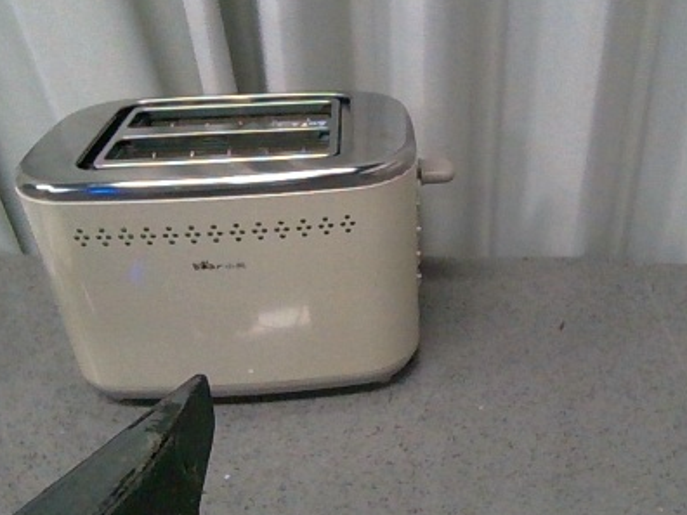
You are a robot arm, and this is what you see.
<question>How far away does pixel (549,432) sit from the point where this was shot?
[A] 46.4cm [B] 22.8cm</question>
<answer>A</answer>
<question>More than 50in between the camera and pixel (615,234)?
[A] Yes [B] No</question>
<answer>B</answer>
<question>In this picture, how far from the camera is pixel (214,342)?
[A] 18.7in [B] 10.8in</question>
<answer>A</answer>
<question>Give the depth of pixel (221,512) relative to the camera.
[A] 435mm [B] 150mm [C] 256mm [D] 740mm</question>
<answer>A</answer>
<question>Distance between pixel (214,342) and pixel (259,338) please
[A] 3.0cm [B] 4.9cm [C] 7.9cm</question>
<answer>A</answer>
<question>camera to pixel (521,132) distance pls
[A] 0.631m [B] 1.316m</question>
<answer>A</answer>
